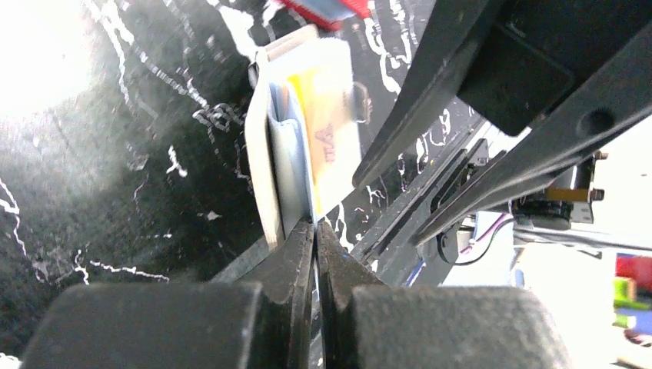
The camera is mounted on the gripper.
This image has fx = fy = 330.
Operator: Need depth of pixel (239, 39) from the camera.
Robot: 0.187 m
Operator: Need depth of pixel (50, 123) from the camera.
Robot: 0.128 m
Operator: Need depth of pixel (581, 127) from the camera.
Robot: 0.107 m
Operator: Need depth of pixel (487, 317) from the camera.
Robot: 0.032 m
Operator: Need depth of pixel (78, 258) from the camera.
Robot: 0.137 m
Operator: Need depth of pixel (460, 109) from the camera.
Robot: 0.446 m
